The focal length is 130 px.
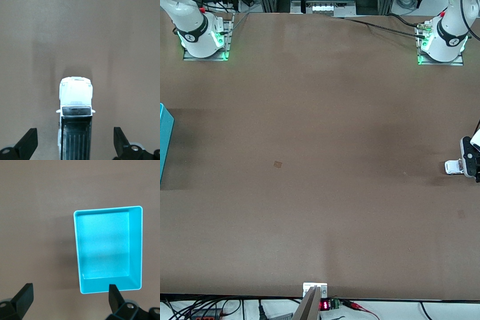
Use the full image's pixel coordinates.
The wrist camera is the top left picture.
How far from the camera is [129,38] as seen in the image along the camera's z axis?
0.730 feet

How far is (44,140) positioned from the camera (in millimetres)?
226

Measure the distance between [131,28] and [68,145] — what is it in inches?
8.35

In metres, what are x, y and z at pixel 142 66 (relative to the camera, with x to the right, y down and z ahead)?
(0.115, -0.025, 0.231)

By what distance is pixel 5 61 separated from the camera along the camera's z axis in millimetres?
204

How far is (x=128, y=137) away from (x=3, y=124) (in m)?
0.225

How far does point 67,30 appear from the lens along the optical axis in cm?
20.9

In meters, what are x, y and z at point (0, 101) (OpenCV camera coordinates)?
(-0.128, 0.035, 0.210)

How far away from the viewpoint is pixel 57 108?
0.728ft

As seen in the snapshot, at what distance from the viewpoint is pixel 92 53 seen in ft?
0.715

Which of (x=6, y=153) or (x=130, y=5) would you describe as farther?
(x=130, y=5)

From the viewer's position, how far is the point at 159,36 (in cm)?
22.8

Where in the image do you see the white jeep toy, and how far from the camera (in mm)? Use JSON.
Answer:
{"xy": [75, 113], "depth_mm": 176}

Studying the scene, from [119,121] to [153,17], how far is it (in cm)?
19.6

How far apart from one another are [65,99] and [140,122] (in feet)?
0.517

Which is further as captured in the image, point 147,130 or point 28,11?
point 147,130

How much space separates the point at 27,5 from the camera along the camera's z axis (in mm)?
199
